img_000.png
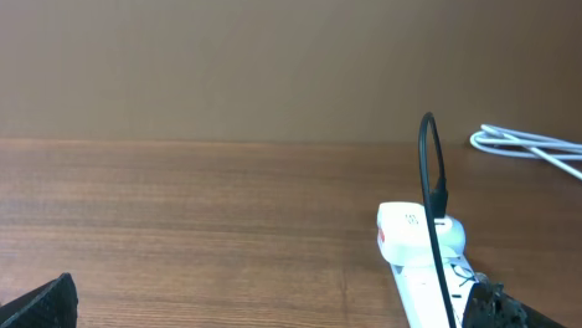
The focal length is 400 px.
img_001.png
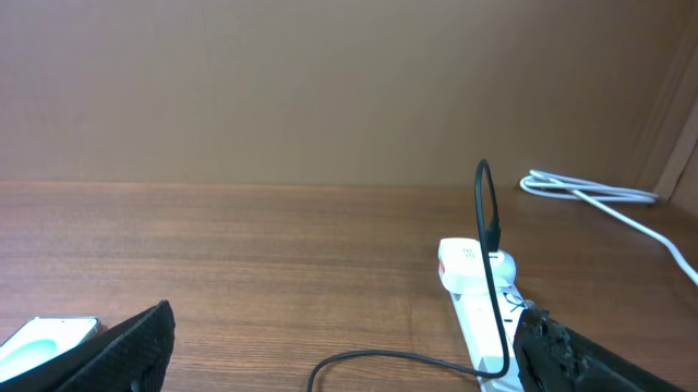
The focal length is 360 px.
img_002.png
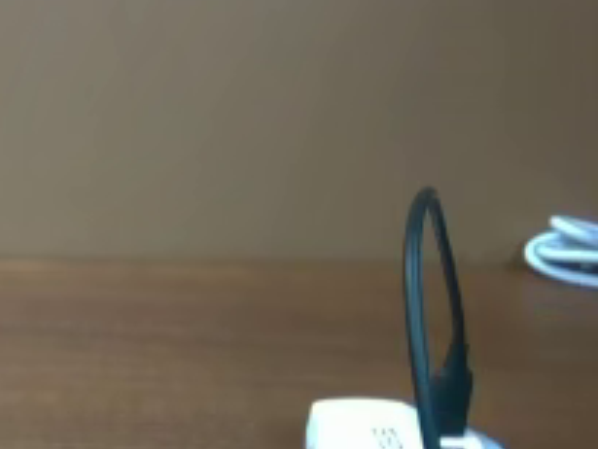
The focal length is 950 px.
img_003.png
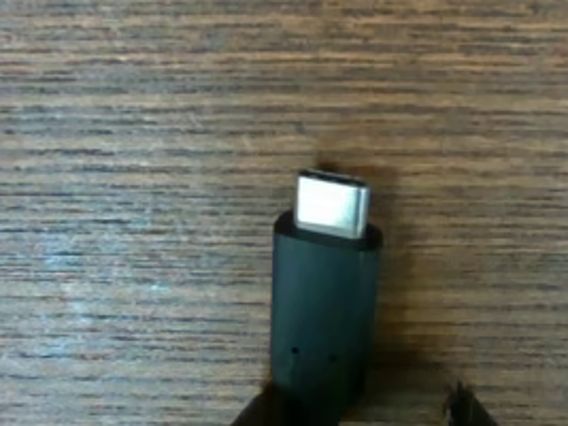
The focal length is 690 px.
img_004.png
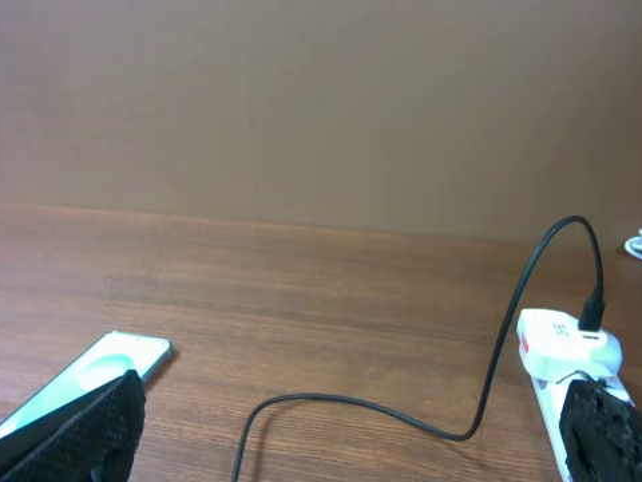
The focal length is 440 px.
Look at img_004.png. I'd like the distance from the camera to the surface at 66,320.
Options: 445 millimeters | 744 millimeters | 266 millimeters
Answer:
445 millimeters
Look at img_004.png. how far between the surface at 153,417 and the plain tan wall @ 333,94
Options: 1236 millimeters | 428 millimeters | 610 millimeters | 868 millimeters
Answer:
428 millimeters
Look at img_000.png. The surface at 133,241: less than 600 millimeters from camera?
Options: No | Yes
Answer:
Yes
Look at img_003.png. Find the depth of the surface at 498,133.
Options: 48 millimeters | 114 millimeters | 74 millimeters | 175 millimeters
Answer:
74 millimeters
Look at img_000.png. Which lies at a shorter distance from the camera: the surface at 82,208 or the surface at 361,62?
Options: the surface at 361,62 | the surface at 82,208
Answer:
the surface at 82,208
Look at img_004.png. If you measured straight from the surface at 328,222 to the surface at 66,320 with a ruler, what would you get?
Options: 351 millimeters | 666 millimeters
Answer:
351 millimeters
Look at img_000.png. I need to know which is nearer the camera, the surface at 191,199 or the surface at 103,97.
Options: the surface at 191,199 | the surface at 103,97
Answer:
the surface at 191,199
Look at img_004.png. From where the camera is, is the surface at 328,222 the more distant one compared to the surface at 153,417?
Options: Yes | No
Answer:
Yes
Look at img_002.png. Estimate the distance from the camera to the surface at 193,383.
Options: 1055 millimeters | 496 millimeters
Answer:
496 millimeters
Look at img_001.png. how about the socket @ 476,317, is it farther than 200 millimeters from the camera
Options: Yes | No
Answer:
Yes
